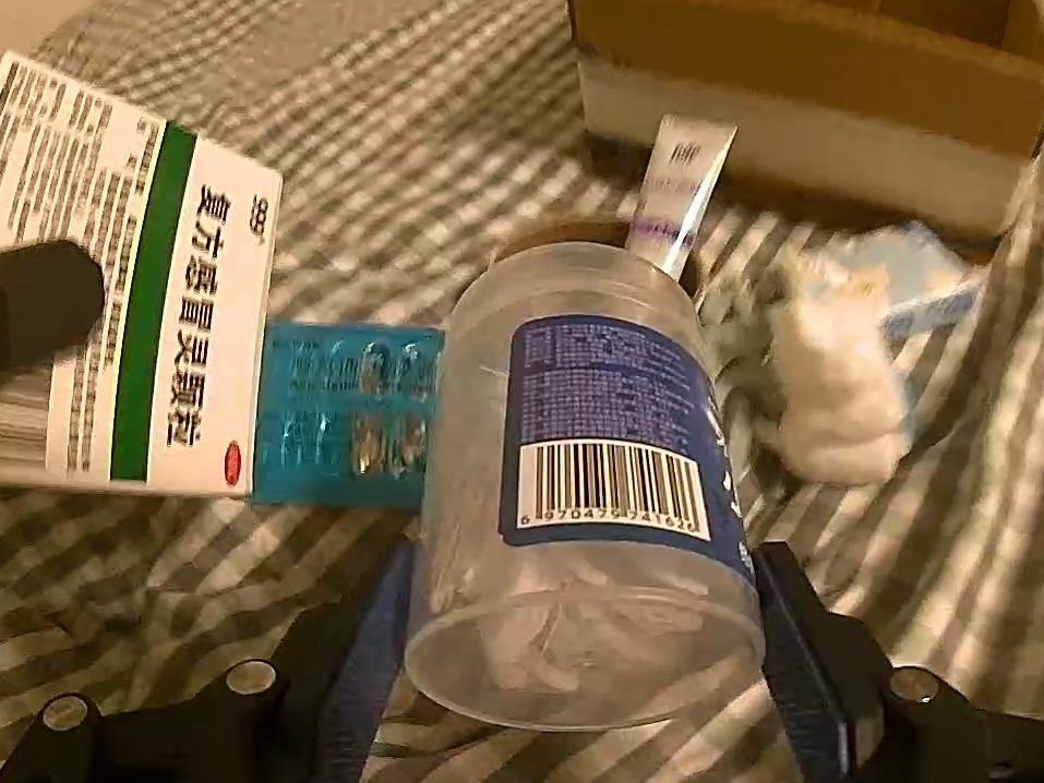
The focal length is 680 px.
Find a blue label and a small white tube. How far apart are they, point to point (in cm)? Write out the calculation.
Blue label: pixel (586, 495), depth ≈ 9.2 cm
Small white tube: pixel (679, 190), depth ≈ 26.7 cm
Difference in the image plane ≈ 10.0 cm
Depth difference = 26.7 - 9.2 = 17.5 cm
Straight-line distance = sqrt(difference in the image plane^2 + depth difference^2) = sqrt(10.0^2 + 17.5^2) = 20.2 cm
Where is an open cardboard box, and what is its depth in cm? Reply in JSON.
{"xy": [815, 48], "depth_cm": 24.3}
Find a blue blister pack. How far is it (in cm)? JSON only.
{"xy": [346, 408], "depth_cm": 22.3}
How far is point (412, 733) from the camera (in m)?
0.16
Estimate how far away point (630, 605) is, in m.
0.09
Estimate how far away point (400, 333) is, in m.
0.24
